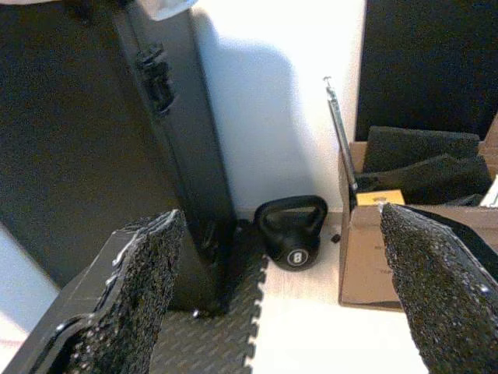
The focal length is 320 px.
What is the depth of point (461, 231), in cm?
7.4
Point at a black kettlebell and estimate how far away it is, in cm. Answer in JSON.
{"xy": [292, 233], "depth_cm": 89.6}
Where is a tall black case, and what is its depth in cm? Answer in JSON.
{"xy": [167, 132], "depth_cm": 53.5}
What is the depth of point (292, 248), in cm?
89.7
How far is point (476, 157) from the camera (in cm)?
61.1
